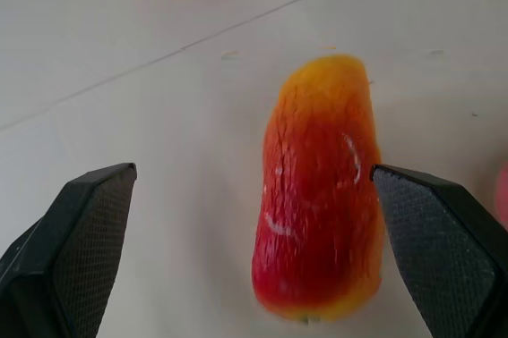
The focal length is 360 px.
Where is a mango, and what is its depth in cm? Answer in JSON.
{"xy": [322, 195], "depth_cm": 12.0}
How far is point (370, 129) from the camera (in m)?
0.135
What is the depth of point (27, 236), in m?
0.066
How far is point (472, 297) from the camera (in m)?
0.062
